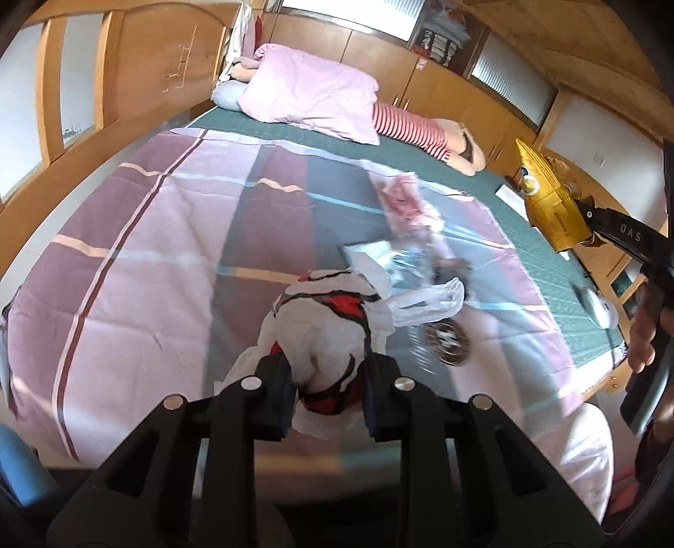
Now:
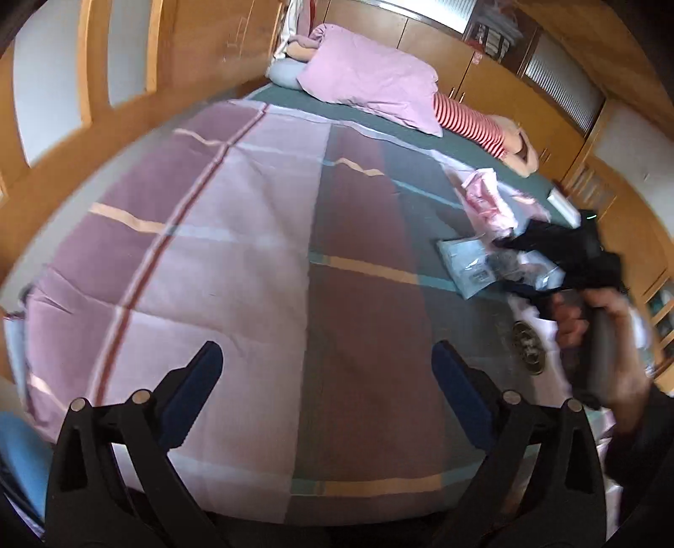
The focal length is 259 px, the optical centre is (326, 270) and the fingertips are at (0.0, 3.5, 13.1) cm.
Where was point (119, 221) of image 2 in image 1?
[75, 248]
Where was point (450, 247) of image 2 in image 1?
[352, 251]
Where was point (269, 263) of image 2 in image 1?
[186, 276]
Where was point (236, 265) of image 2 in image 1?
[160, 280]
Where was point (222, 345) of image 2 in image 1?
[147, 342]
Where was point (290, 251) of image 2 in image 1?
[203, 266]
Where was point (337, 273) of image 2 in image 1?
[242, 282]
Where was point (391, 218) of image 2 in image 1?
[301, 229]
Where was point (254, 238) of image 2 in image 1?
[176, 256]
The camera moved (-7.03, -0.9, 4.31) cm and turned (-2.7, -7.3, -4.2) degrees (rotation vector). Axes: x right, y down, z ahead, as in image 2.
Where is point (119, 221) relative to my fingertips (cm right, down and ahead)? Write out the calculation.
In image 1: (75, 248)
Lens distortion: too large to triangulate
Depth ≈ 20.6 cm
Right of the camera ≈ -22.0 cm
Down from the camera ≈ -5.2 cm
Offset = (right, down, depth) − fingertips = (-22.0, -5.2, 20.6) − (0.0, 3.5, 13.1) = (-22.0, -8.7, 7.5) cm
Would closing now pinch that exact spot? no
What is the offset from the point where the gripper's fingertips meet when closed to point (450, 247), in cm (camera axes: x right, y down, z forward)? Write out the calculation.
In image 1: (352, 251)
Lens distortion: too large to triangulate
Depth ≈ 29.4 cm
Right of the camera ≈ 15.4 cm
Down from the camera ≈ -2.9 cm
Offset = (right, down, depth) − fingertips = (15.4, -2.9, 29.4) − (0.0, 3.5, 13.1) = (15.4, -6.4, 16.3) cm
Would closing now pinch that exact spot? no
